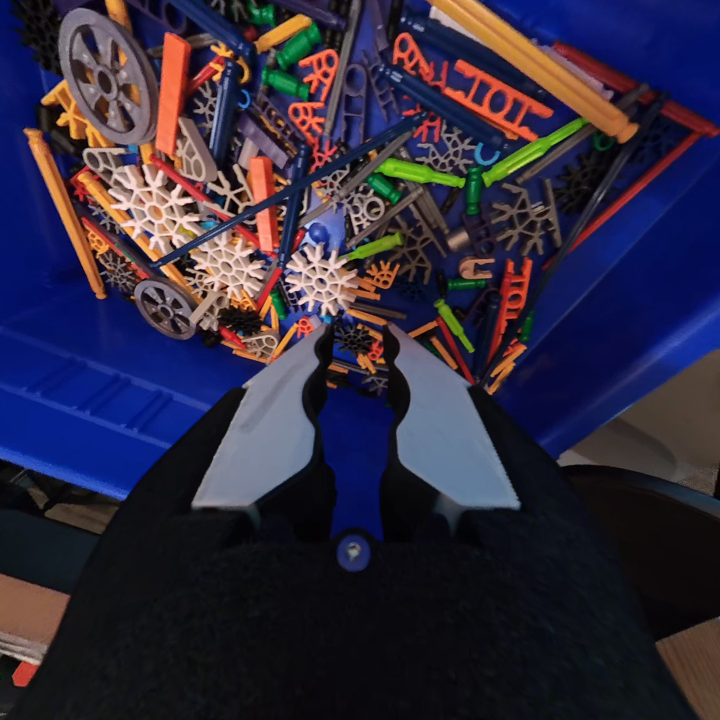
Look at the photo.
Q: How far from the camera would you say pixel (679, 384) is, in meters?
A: 0.167 meters
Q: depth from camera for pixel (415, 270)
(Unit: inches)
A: 5.7 inches
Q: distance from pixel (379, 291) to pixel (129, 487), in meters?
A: 0.147 meters
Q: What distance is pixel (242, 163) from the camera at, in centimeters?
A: 12.8 centimeters
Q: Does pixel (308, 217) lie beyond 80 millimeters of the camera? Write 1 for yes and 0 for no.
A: 1
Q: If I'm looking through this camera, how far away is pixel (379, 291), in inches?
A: 6.4 inches
